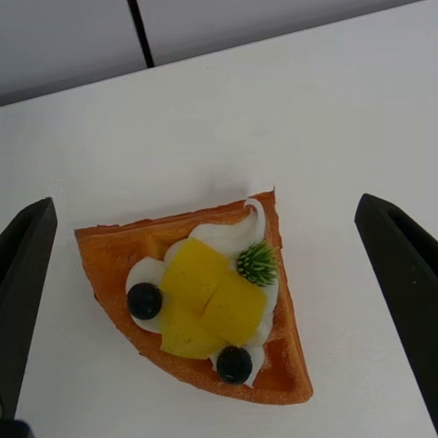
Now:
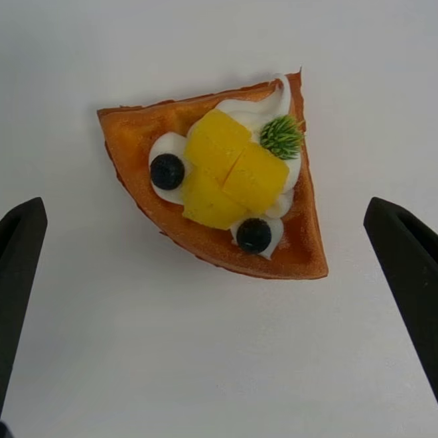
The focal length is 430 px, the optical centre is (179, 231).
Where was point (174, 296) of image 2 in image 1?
[156, 418]
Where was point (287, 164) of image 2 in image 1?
[264, 292]
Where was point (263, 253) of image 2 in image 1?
[244, 383]
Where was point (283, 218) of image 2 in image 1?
[263, 343]
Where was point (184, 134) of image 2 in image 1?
[162, 258]
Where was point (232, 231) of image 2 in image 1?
[212, 359]
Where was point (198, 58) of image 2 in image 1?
[175, 173]
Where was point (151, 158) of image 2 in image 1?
[128, 285]
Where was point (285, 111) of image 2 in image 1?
[260, 237]
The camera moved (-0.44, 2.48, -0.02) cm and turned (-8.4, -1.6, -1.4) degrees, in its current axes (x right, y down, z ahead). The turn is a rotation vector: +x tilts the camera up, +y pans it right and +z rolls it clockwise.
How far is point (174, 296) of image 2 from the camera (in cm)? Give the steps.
Same point in image 1: (156, 418)
Lens distortion: small
Corrected for the turn = (156, 418) rotated by (8.4, 1.6, 1.4) degrees = (165, 346)
Parallax in y = 346 - 296 = 50 px
Pixels from centre = 346 - 231 = 115 px
Depth = (focal length * move down - pixels from centre * move ahead) / parallax = (430 * 2.48 - 115 * (-0.02)) / 50 = (1066.4 - (-2.3)) / 50 = 1068.7 / 50 = 21.4 cm
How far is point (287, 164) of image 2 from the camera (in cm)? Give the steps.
Same point in image 1: (264, 292)
Lens distortion: small
Corrected for the turn = (264, 292) rotated by (8.4, 1.6, 1.4) degrees = (275, 231)
Parallax in y = 231 - 164 = 67 px
Pixels from centre = 231 - 231 = 0 px
Depth = (focal length * move down - pixels from centre * move ahead) / parallax = (430 * 2.48 - 0 * (-0.02)) / 67 = (1066.4 - 0) / 67 = 1066.4 / 67 = 15.9 cm
